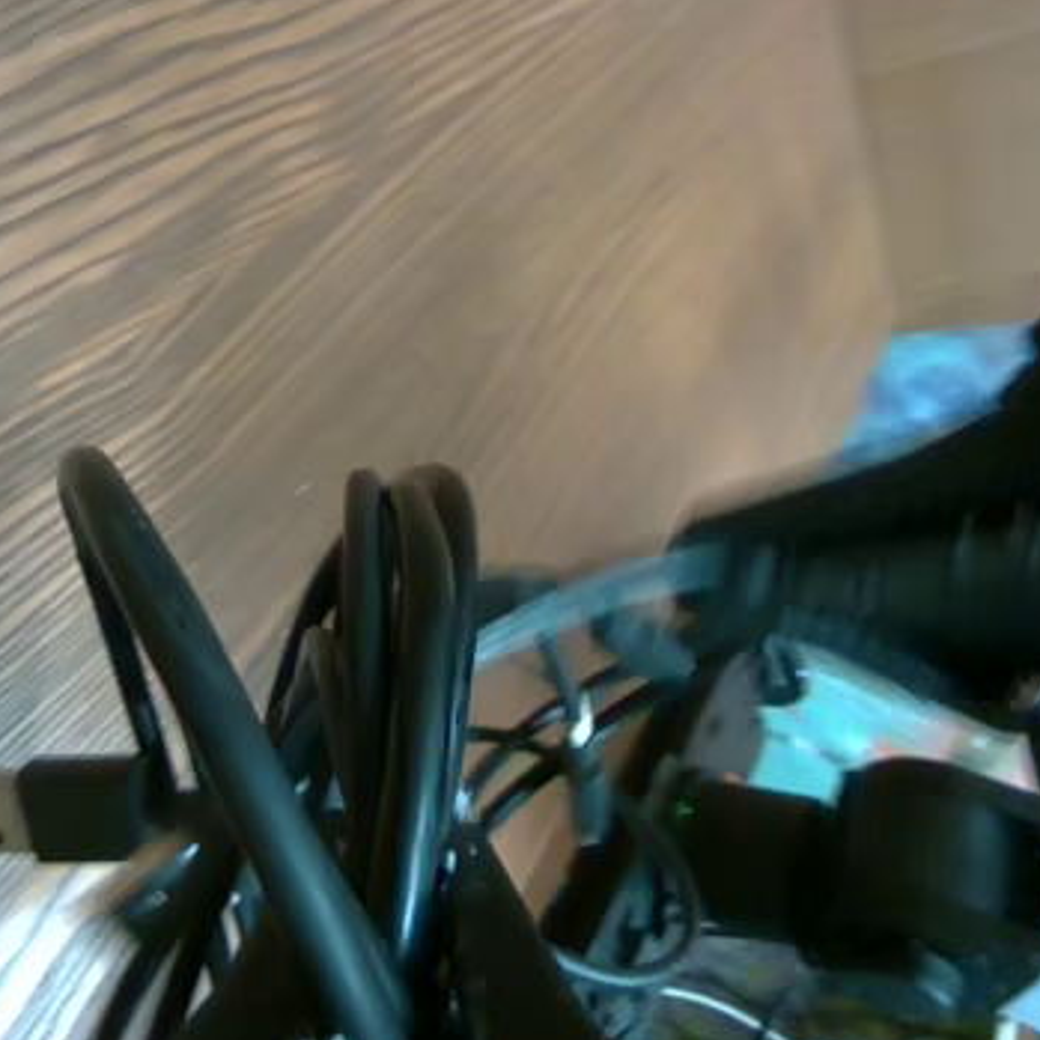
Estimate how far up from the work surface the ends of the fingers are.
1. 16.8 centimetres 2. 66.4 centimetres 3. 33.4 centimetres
1. 16.8 centimetres
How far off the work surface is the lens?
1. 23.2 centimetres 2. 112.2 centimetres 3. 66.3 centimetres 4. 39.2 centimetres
1. 23.2 centimetres
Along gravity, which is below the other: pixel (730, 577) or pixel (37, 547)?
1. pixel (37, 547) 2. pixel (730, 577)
1. pixel (37, 547)
